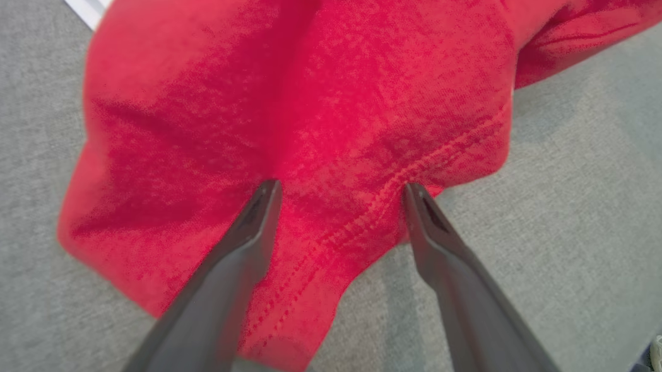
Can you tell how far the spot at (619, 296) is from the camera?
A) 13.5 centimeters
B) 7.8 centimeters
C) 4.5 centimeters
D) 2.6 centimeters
A)
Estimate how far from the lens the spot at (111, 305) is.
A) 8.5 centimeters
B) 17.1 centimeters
A)
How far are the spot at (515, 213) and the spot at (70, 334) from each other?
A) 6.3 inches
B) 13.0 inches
A)
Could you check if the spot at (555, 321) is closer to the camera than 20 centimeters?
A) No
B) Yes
B)
